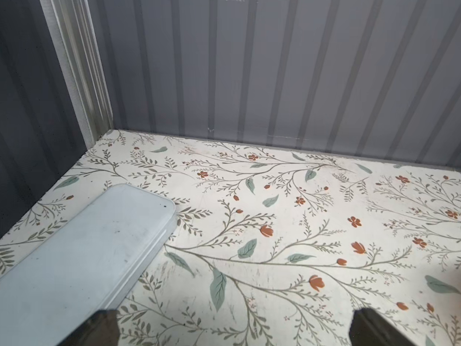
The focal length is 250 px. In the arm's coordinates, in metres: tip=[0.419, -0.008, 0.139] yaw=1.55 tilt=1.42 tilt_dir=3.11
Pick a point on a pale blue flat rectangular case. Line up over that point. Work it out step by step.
Pale blue flat rectangular case: pixel (49, 284)
Going straight down, the gripper lands: below the image
Offset right in the image ≈ -0.139 m
Offset up in the image ≈ 0.067 m
Image right, in the arm's axes = (cos(yaw), sin(yaw)) = (cos(1.55), sin(1.55)) = (0.021, 1.000)
Image up, in the arm's axes = (-sin(yaw), cos(yaw)) = (-1.000, 0.021)
Move = offset right * image right + offset up * image up = -0.139 * (0.021, 1.000) + 0.067 * (-1.000, 0.021) = (-0.070, -0.138) m
Target = tip + move = (0.419, -0.008) + (-0.070, -0.138) = (0.349, -0.146) m
Distance to move = sqrt((-0.070)^2 + (-0.138)^2) = 0.155 m
Lined up before the move (within 0.02 m)? 0.155 >= 0.02, so no
